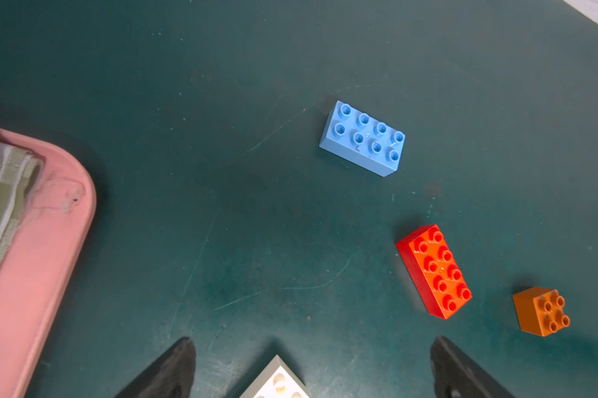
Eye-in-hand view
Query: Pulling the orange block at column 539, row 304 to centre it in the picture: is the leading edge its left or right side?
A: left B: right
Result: A: left
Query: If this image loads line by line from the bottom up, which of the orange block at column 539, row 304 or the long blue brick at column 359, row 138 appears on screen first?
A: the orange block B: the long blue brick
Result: A: the orange block
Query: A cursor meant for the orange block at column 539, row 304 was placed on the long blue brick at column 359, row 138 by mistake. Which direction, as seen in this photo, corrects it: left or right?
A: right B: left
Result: A: right
